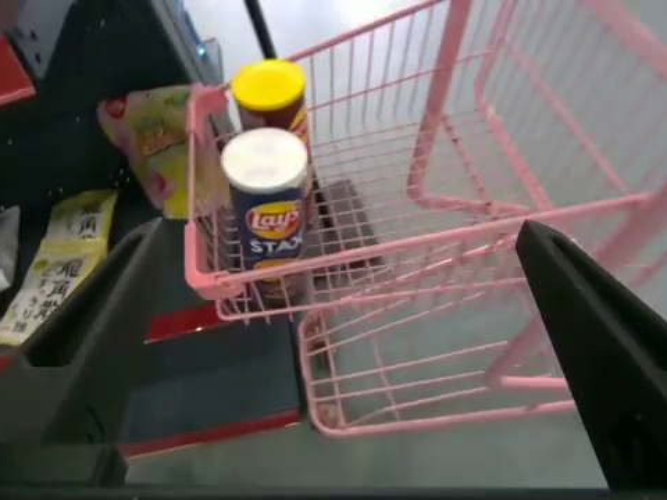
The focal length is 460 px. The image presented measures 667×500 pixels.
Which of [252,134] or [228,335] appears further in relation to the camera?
[228,335]

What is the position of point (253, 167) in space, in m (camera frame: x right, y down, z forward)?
(-0.064, -0.065, 0.358)

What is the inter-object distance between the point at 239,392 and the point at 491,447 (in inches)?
21.44

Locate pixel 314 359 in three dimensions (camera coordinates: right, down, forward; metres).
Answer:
(-0.046, 0.256, 1.070)

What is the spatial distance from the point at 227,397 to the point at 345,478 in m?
0.30

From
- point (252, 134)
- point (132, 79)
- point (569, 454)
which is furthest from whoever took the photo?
point (569, 454)

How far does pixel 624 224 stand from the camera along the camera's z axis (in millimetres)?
378

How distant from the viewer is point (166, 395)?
1.01m

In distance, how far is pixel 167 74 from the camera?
0.68 m

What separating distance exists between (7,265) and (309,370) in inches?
23.93

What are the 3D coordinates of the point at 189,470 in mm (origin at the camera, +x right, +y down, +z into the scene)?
(-327, 500, 1016)

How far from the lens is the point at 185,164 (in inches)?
27.54

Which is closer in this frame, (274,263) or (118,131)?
(274,263)

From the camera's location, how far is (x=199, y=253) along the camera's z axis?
0.43m

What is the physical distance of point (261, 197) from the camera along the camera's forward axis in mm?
359

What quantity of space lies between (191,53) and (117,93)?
0.435 ft

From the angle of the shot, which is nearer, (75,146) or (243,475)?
(75,146)

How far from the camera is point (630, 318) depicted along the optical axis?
0.300 ft

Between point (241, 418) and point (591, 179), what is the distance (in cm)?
111.7

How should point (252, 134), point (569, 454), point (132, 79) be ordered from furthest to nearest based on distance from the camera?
1. point (569, 454)
2. point (132, 79)
3. point (252, 134)

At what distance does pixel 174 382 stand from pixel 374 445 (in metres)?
0.47

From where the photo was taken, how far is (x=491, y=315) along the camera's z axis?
1124mm

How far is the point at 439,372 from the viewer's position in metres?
1.05
